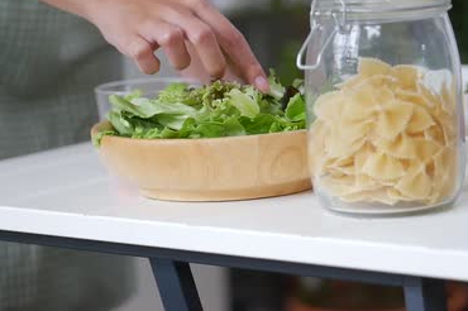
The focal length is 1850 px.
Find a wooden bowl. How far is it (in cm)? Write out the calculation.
Position in the image: (210, 164)
Edge pixels: (104, 162), (306, 167)
Size in pixels = √((306 − 104)² + (167 − 162)²) = 202 px
Actual size ≈ 16.1 cm
Depth = focal length × actual size / size in pixels = 1850 × 16.1 / 202 = 147.5 cm
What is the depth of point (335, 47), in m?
1.413
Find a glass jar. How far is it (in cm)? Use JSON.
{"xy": [383, 89], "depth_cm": 138.0}
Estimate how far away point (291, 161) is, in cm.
148.0
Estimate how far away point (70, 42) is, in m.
2.068
